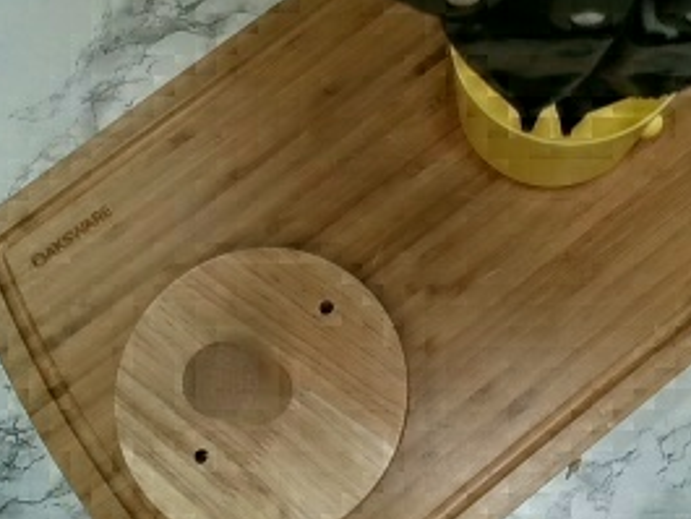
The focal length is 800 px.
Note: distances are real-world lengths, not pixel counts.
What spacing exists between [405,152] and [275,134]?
73 millimetres

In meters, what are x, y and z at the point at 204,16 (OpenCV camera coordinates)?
(-0.082, -0.143, 0.482)

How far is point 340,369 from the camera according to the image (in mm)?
391

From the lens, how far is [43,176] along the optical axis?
0.468 metres

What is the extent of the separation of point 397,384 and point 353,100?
0.533 ft

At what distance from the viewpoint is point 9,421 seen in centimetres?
45.0

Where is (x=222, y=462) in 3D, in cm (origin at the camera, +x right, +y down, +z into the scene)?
(-5.8, 9.6, 38.8)

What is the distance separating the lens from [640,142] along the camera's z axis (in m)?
0.425

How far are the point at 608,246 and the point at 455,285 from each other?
84 millimetres

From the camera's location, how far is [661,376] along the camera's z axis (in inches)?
15.68

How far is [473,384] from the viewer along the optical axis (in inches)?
15.99

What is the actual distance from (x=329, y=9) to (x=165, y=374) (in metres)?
0.224

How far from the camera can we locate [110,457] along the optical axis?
16.61 inches

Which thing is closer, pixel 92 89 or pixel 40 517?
pixel 40 517

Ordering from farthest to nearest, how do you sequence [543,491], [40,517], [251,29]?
1. [251,29]
2. [40,517]
3. [543,491]

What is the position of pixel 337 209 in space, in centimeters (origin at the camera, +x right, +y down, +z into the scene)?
(-0.4, -2.7, 43.4)

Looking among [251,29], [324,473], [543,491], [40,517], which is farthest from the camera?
[251,29]

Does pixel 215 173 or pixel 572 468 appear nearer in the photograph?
pixel 572 468

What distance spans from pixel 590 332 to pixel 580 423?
0.153ft

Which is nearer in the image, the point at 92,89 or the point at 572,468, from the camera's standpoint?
the point at 572,468

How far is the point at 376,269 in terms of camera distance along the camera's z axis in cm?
42.5

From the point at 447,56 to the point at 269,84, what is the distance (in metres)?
0.101

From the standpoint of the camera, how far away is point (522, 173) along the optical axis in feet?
1.337
